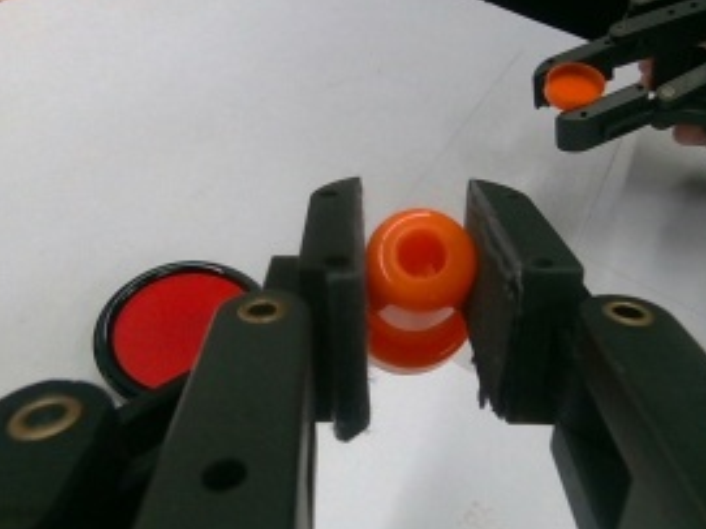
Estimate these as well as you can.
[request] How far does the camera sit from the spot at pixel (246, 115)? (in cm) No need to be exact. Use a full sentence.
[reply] The estimated depth of the spot at pixel (246, 115) from the camera is 33cm.
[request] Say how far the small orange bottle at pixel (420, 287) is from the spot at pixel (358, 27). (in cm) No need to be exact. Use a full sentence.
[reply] The Euclidean distance from the small orange bottle at pixel (420, 287) to the spot at pixel (358, 27) measures 37cm.
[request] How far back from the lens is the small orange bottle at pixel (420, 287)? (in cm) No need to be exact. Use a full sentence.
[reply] The distance between the lens and the small orange bottle at pixel (420, 287) is 10cm.
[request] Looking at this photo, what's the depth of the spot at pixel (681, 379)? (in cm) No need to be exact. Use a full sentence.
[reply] The picture puts the spot at pixel (681, 379) at a depth of 6cm.
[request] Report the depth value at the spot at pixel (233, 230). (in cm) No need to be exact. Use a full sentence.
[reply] Measured from the camera, the spot at pixel (233, 230) is 27cm away.
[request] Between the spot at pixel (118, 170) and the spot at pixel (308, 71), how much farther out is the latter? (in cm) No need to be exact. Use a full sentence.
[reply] Depth-wise, the spot at pixel (308, 71) exceeds the spot at pixel (118, 170) by 8cm.
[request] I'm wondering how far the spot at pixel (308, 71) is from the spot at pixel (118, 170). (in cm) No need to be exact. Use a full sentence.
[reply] Measured point to point, the spot at pixel (118, 170) and the spot at pixel (308, 71) are 14cm apart.
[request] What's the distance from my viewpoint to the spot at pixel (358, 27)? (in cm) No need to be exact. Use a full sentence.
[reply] The spot at pixel (358, 27) has a depth from the camera of 42cm.
